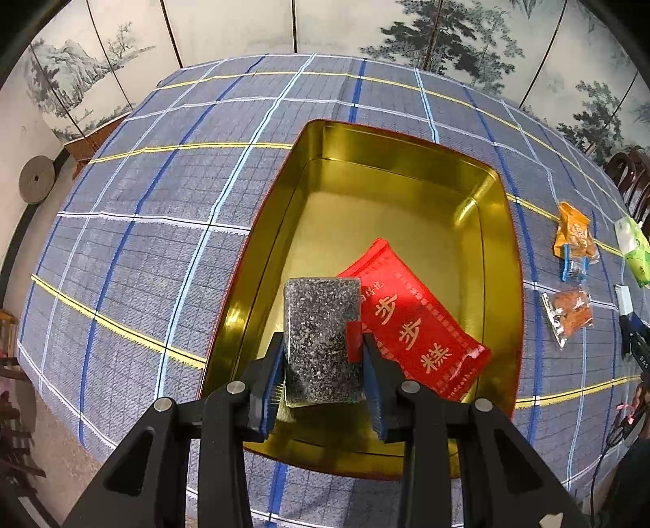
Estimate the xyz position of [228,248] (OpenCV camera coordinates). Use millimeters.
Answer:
(-76, -22, 189)

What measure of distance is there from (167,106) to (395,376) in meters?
0.492

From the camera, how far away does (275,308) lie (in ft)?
0.564

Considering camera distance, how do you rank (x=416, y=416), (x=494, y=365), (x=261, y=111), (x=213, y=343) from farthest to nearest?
(x=261, y=111)
(x=494, y=365)
(x=213, y=343)
(x=416, y=416)

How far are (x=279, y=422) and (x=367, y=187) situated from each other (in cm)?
20.0

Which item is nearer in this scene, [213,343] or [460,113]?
[213,343]

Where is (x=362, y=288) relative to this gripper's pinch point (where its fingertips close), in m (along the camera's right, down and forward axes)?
(0.022, -0.028, 0.007)

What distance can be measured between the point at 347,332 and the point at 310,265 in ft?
0.277

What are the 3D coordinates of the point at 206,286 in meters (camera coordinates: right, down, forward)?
(-0.090, 0.008, 0.177)

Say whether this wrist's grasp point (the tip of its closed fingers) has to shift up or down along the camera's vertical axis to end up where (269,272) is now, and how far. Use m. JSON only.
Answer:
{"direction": "up", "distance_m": 0.037}

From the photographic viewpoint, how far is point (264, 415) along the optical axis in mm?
69

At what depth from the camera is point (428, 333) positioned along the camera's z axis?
0.417 ft

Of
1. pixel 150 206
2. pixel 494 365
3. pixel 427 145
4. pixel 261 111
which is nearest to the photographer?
pixel 494 365

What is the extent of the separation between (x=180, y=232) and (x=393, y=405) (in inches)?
8.35

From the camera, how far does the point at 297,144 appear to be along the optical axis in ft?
0.553

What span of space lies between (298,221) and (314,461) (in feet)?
0.556

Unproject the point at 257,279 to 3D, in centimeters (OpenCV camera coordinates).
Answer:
(-4.4, 0.2, 16.1)

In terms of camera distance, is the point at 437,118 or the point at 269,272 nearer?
the point at 269,272

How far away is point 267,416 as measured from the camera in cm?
6.9

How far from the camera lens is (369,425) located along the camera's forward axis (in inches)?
5.60

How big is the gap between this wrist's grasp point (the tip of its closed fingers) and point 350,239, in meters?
0.092

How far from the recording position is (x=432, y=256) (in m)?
0.189

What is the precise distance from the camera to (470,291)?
178 mm

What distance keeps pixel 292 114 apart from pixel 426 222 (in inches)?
8.15

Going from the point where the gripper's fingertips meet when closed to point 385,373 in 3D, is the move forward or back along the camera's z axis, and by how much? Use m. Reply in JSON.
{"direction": "back", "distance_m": 0.044}

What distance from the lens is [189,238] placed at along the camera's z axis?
193mm

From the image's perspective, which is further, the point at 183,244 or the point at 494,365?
the point at 183,244
